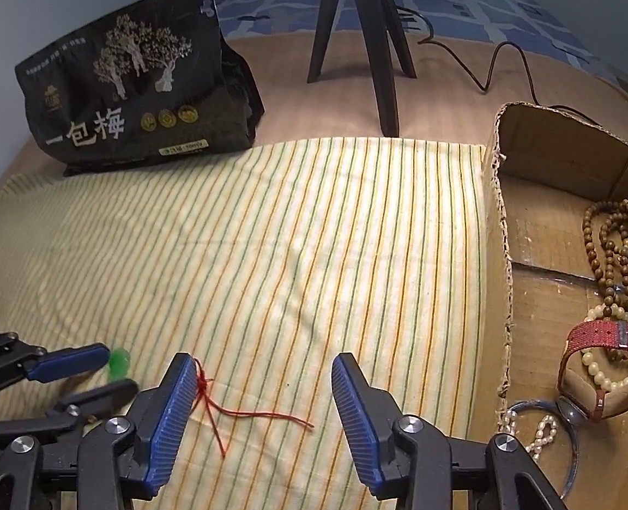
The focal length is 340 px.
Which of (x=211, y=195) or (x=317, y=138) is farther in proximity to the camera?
(x=317, y=138)

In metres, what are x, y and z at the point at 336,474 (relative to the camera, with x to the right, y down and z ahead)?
(0.014, 0.104, 0.136)

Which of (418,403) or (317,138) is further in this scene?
(317,138)

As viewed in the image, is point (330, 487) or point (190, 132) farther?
point (190, 132)

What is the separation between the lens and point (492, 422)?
0.311ft

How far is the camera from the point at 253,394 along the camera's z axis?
0.16 m

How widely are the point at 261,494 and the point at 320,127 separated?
0.27 m

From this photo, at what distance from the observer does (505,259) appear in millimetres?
121

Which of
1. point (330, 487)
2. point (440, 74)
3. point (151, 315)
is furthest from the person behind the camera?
point (440, 74)

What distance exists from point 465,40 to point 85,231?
51.4 centimetres

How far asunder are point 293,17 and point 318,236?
476 millimetres

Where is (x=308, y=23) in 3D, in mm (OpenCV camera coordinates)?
(6, -374, 449)

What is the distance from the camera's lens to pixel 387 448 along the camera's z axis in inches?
2.72

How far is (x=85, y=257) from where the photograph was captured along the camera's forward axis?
22.7cm

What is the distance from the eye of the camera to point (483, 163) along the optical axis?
21.2 centimetres

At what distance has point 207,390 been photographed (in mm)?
165

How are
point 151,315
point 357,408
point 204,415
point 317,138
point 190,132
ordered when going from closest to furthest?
point 357,408, point 204,415, point 151,315, point 190,132, point 317,138

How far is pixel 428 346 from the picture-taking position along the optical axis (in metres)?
0.17

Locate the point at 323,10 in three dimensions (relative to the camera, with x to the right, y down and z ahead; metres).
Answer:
(0.018, -0.222, 0.247)

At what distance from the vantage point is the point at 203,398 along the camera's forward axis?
162 millimetres

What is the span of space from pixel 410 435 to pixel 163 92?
0.872 ft

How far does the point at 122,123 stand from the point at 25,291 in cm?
17.6

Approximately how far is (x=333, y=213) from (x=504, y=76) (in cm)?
29.6
